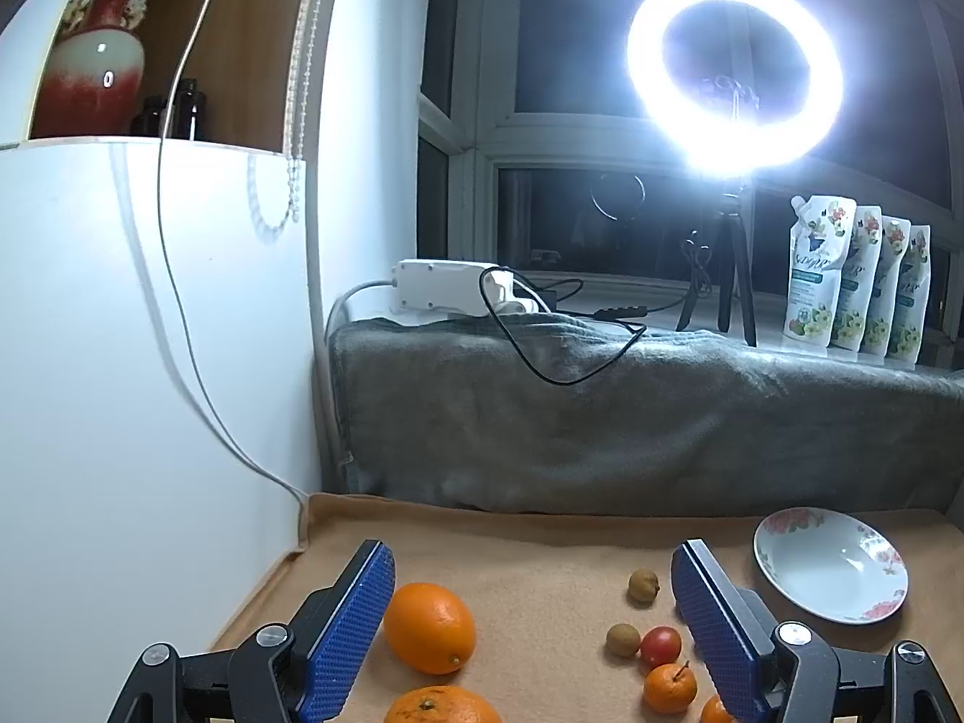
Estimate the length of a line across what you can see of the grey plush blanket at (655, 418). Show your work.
Actual span ≈ 18.3 cm
Endpoints: (650, 515), (661, 331)
Span in the image = sqrt((661 - 650)^2 + (515 - 331)^2) = 184 px
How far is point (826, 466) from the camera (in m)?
0.412
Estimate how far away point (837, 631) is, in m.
0.295
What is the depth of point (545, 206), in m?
1.067
